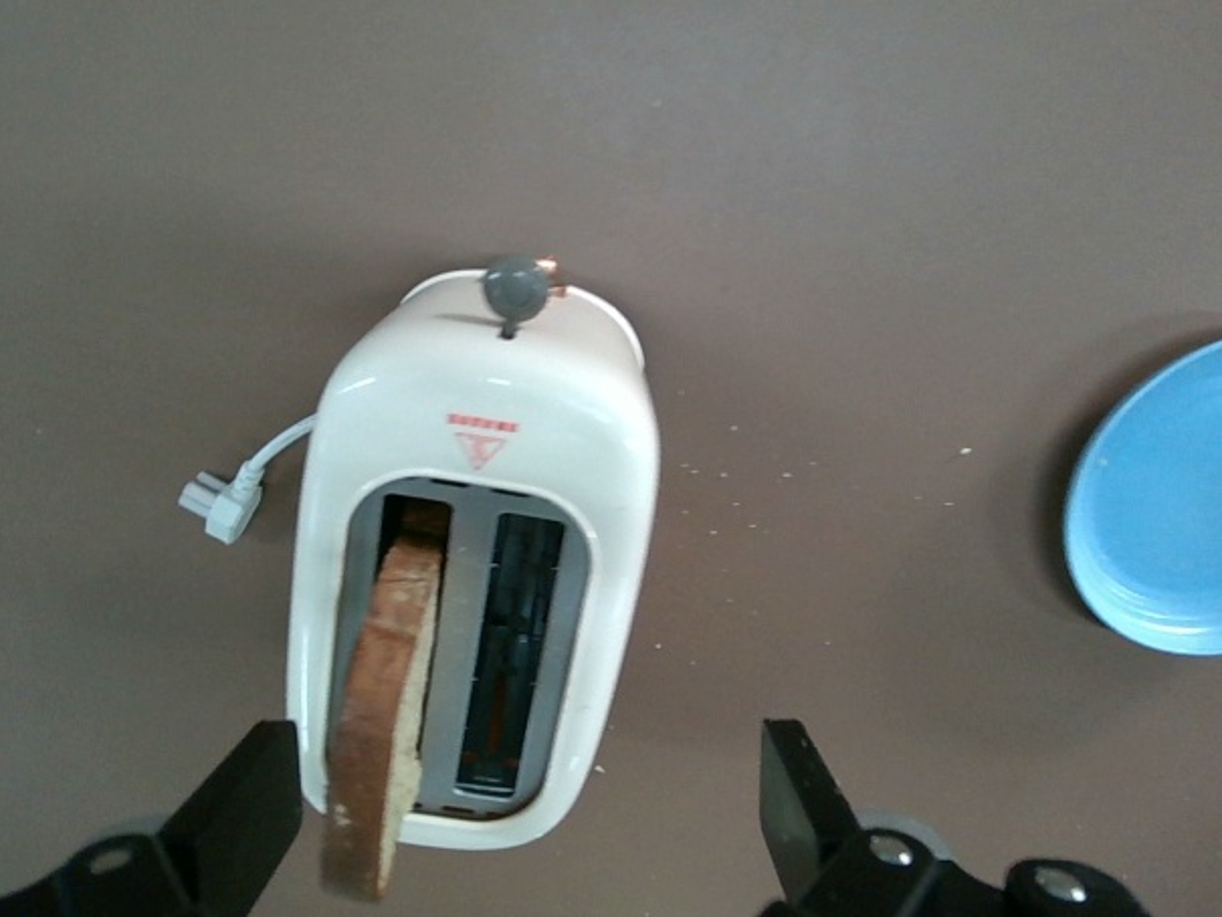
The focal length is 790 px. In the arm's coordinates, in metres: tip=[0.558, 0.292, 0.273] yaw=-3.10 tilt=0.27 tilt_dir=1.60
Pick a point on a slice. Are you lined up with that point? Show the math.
Slice: pixel (376, 770)
Where the gripper would land: (552, 500)
Error right in the picture ≈ -0.051 m
Error up in the picture ≈ -0.055 m
Picture right, in the arm's axes = (cos(yaw), sin(yaw)) = (cos(-3.10), sin(-3.10)) = (-0.999, -0.042)
Picture up, in the arm's axes = (-sin(yaw), cos(yaw)) = (0.042, -0.999)
Move = error right × picture right + error up × picture up = -0.051 × (-0.999, -0.042) + (-0.055) × (0.042, -0.999) = (0.049, 0.057) m
Target = tip + move = (0.558, 0.292) + (0.049, 0.057) = (0.607, 0.349) m
Distance to move = √(0.049² + 0.057²) = 0.075 m
Lined up (within 0.02 m)? 0.075 ≥ 0.02, so no
